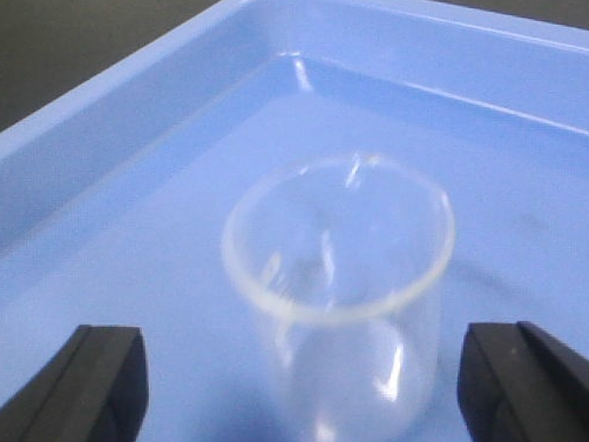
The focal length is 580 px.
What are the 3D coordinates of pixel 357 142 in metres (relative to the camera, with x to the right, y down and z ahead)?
(0.027, -0.034, 0.249)

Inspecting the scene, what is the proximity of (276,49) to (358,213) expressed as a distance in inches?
4.92

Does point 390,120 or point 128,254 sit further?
point 390,120

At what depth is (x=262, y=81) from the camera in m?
0.277

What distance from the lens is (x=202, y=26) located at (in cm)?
25.2

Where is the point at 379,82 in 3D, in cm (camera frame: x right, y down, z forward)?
(3.8, -6.1, 25.7)

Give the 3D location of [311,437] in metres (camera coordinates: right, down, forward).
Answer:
(0.005, 0.059, 0.160)

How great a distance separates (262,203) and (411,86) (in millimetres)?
104

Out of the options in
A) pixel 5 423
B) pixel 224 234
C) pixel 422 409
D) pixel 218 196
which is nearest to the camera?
pixel 5 423

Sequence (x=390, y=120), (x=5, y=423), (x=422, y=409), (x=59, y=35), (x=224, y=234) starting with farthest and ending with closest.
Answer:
(x=59, y=35), (x=390, y=120), (x=224, y=234), (x=422, y=409), (x=5, y=423)

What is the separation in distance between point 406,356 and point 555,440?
9.2 centimetres

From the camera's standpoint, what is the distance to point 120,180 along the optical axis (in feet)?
0.767

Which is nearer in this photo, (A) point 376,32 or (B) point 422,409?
(B) point 422,409

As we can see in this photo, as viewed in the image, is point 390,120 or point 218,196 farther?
point 390,120

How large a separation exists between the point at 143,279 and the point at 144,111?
0.073 m

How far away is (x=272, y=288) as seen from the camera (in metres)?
0.197

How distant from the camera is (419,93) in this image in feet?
0.808

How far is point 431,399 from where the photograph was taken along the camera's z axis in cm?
16.5

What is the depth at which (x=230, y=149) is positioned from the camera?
0.255m

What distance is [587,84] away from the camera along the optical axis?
210 millimetres

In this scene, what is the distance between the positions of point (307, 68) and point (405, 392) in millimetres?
166

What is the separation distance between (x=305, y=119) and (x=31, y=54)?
183mm

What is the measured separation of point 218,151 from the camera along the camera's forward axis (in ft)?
0.837
